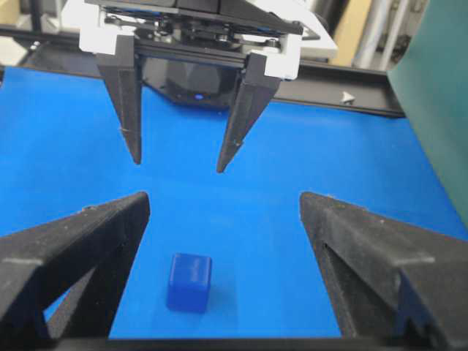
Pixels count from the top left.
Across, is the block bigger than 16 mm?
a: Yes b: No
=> a
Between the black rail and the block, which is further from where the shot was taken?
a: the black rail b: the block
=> a
